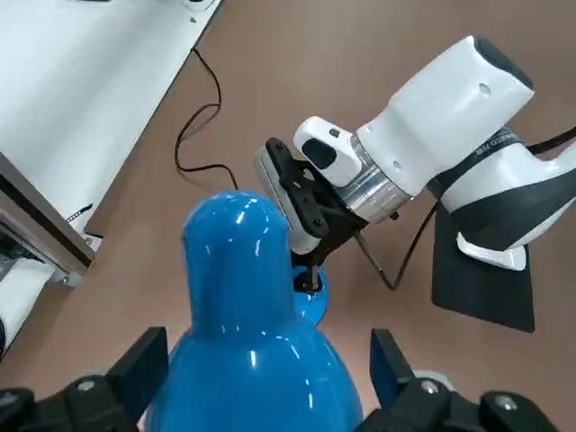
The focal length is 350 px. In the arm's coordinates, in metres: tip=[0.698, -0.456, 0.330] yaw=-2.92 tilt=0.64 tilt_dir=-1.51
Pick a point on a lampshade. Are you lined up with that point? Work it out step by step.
Lampshade: pixel (257, 361)
Going straight down, the gripper lands at: (271, 334)
Error right in the picture ≈ -0.006 m
Error up in the picture ≈ -0.012 m
Picture right, in the arm's axes = (cos(yaw), sin(yaw)) = (cos(-2.92), sin(-2.92)) = (-0.976, -0.220)
Picture up, in the arm's axes = (-sin(yaw), cos(yaw)) = (0.220, -0.976)
Move = error right × picture right + error up × picture up = -0.006 × (-0.976, -0.220) + (-0.012) × (0.220, -0.976) = (0.003, 0.013) m
Target = tip + move = (0.698, -0.456) + (0.003, 0.013) = (0.701, -0.443) m
Distance to move = √(0.003² + 0.013²) = 0.013 m
Lined up (within 0.02 m)? 0.013 < 0.02, so yes
